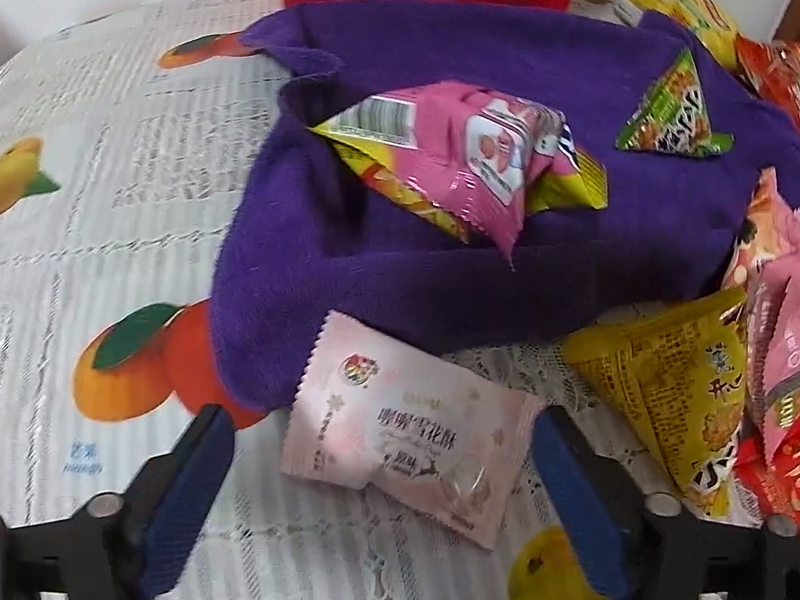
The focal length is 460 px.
**Which side of the frame should the arm head for if it wants to avoid the fruit-print cloth seen at <16, 294>: left or right?**
Right

**Compared with the left side of the image, does the right side show more or less of the green packet seen at <670, 121>?**
More

**Which way, left or right in the image, would the green packet seen at <670, 121> be shoved if the pale pink snack packet seen at <407, 429> were pushed straight into it?**
Right

**If the photo were rotated a quarter turn clockwise, would the fruit-print cloth seen at <16, 294> end up nearer the bottom or top?**
Top

